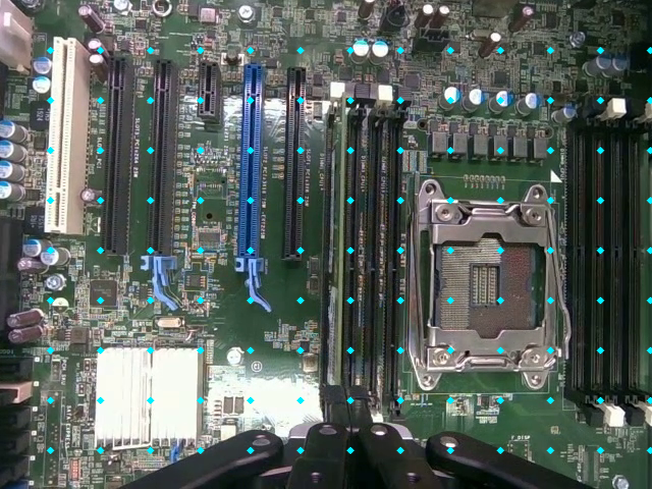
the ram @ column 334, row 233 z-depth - 19cm
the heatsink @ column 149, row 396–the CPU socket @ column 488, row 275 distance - 17cm
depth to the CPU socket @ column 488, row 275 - 20cm
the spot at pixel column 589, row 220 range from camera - 20cm
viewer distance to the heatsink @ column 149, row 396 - 18cm
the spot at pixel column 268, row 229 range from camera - 19cm
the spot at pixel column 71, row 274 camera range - 19cm
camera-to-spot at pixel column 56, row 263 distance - 18cm
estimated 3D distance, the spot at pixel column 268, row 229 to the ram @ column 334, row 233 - 3cm
